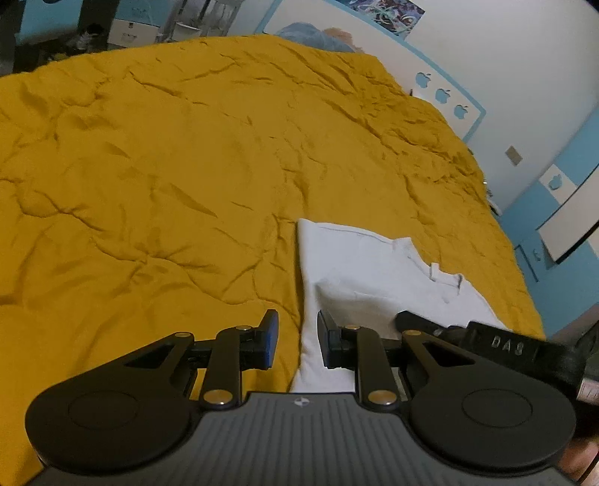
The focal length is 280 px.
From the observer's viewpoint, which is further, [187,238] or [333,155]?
[333,155]

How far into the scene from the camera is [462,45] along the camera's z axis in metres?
1.23

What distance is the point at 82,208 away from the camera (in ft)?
0.62

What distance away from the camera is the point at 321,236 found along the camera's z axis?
1.012 ft

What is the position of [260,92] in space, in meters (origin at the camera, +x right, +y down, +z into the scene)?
(-0.096, -0.387, 0.601)

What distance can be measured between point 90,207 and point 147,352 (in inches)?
7.52

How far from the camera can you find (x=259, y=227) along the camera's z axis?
28.9 cm

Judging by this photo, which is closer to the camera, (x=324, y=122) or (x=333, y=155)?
(x=333, y=155)

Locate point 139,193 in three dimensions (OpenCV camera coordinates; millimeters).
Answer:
(-153, -54, 231)

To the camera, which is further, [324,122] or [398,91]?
[398,91]

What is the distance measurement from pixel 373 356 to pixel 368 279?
0.23 meters

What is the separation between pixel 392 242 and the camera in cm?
39.0

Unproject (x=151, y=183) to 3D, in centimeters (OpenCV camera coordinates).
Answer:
(-14.9, -6.7, 24.5)

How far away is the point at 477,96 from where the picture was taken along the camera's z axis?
1.42 m

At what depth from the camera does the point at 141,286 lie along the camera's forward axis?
7.27 inches

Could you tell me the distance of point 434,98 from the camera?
4.950 feet

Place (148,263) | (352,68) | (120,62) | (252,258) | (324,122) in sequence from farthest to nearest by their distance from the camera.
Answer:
1. (352,68)
2. (324,122)
3. (120,62)
4. (252,258)
5. (148,263)

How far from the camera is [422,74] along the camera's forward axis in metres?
1.43

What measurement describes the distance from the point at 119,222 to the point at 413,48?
195.1 cm

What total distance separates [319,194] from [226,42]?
2.289 feet

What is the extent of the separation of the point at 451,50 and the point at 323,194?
5.967 feet

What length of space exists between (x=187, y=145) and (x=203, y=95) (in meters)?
0.21

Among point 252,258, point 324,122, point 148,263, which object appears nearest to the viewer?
point 148,263
